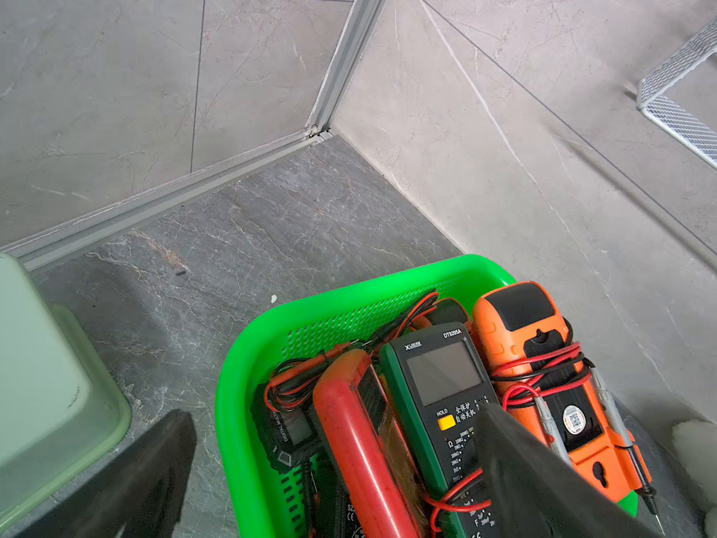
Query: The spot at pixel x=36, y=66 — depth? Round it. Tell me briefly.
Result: Somewhere near 20 cm.
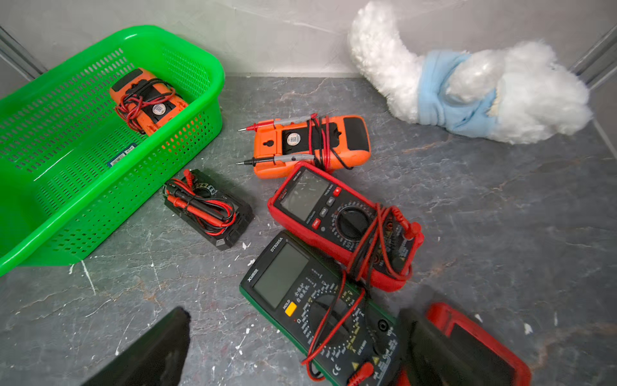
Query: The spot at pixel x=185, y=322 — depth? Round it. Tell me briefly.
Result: Somewhere near 9 cm.
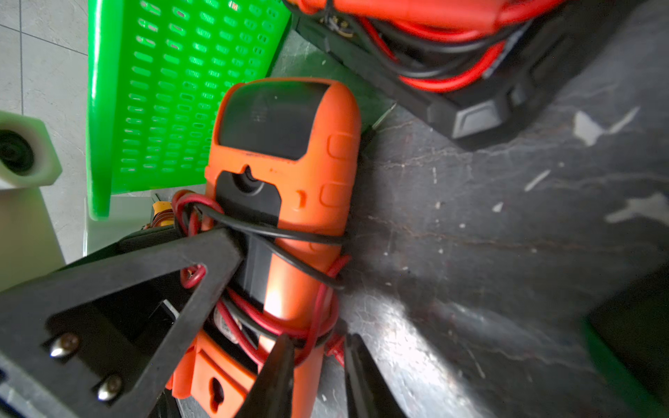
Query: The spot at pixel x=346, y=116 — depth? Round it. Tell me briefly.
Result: Somewhere near 9 cm.
